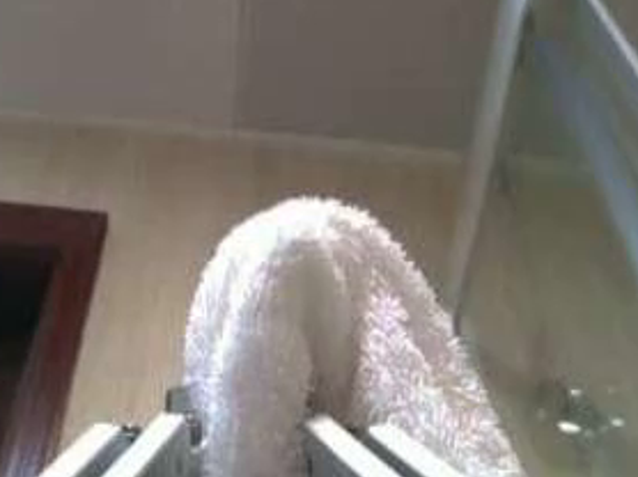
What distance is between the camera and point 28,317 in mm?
1166

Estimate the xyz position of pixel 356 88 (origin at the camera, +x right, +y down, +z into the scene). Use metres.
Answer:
(0.064, -0.208, 1.373)

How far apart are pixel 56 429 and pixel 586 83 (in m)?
0.695

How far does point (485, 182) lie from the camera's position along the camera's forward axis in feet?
3.330

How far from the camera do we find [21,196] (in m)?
1.251

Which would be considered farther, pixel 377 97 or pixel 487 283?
pixel 377 97

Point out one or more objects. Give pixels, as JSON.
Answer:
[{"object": "towel", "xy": [315, 301]}]

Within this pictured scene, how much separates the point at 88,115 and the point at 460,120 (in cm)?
69.6

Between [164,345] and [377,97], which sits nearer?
[164,345]

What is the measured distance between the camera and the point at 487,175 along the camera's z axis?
101.1 cm

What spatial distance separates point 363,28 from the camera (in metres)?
1.321

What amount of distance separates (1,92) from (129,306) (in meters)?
0.489

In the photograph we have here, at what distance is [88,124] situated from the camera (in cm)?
138.9

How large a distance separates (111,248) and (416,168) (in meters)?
0.581

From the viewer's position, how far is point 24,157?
1315 millimetres

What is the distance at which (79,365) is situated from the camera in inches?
40.74

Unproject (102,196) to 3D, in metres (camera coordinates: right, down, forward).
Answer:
(-0.384, -0.057, 1.273)

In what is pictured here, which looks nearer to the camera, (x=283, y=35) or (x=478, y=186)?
(x=478, y=186)
